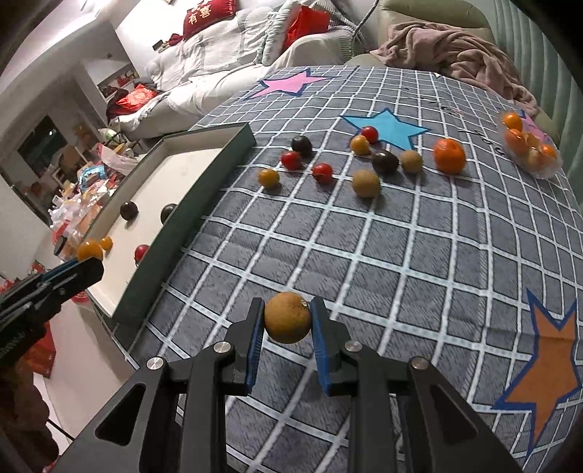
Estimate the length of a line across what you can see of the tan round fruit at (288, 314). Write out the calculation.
Actual size ≈ 2.7 cm
Endpoints: (288, 291), (288, 343)
Apparent size = 343 - 291 = 52 px
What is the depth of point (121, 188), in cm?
29.9
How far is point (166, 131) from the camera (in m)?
1.65
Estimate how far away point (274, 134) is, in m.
0.30
